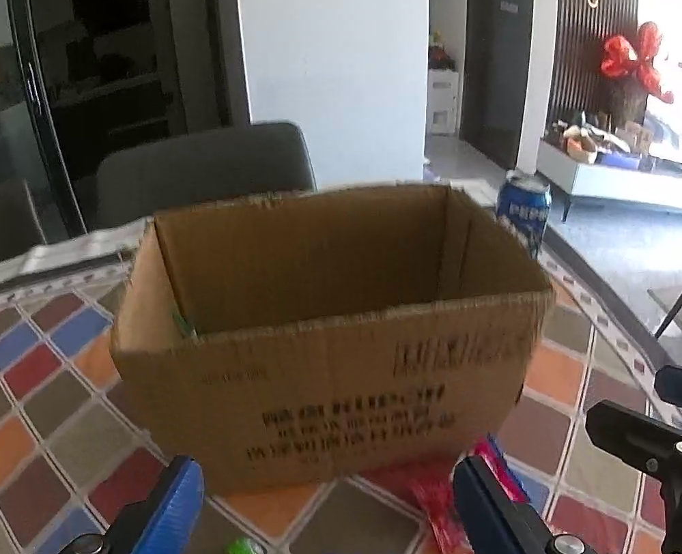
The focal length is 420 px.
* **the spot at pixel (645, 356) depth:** 13.9 inches
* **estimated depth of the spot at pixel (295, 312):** 13.7 inches
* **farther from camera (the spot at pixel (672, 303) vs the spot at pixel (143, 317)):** The spot at pixel (672, 303)
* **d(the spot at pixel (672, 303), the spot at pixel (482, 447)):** 79.4 inches
